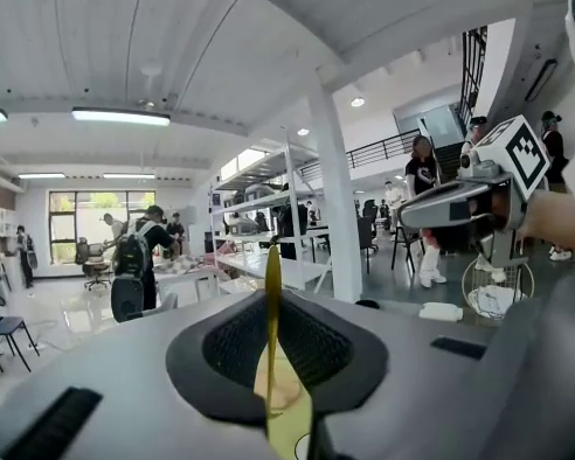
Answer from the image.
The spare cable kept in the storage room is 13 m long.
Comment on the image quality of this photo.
The scene is brightly lit, but the image is somewhat soft and has wide-angle distortion.

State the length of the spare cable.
13 m

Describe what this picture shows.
A wide-angle view of a bright, busy indoor workspace with several people, shelves, chairs and an upper level, seen past a gripper with another device bearing a black-and-white marker cube on the right.

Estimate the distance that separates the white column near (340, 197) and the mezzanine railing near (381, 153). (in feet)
21.9 feet

